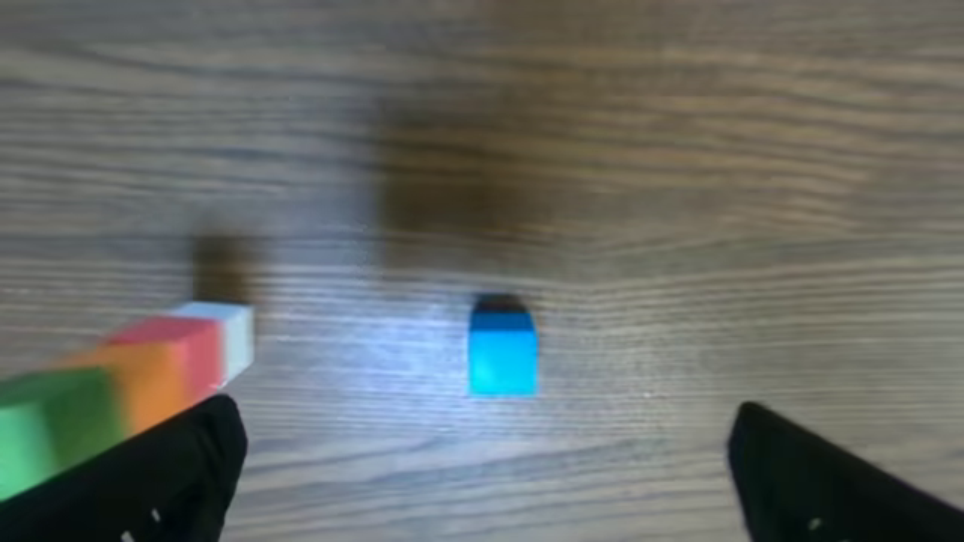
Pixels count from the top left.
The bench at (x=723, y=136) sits 20 cm from the camera.
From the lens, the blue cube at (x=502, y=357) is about 19 cm away.
